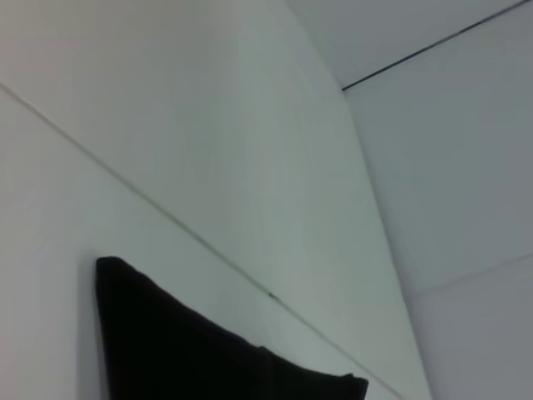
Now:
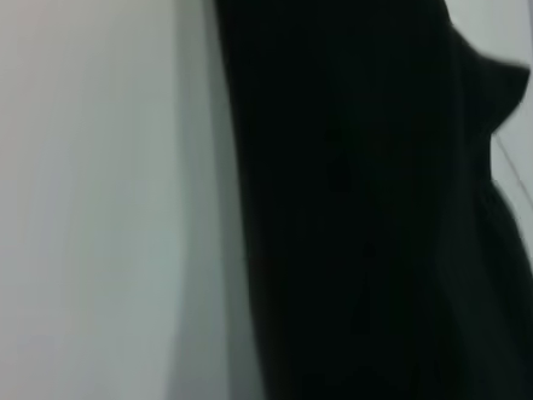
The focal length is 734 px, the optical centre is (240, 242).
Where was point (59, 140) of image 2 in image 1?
out of view
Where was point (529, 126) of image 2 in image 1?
[402, 337]
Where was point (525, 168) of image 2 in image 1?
[402, 380]
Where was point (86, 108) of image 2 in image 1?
out of view
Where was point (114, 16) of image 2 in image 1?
out of view
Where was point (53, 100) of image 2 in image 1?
out of view
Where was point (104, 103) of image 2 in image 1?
out of view
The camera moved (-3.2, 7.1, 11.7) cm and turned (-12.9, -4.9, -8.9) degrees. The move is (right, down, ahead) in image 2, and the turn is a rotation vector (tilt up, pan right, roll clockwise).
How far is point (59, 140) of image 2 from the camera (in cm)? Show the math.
Same point in image 1: out of view, so can't triangulate
Depth by eye ≈ 15.3 cm
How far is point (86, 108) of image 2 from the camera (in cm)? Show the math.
Same point in image 1: out of view, so can't triangulate
Depth by eye ≈ 16.1 cm
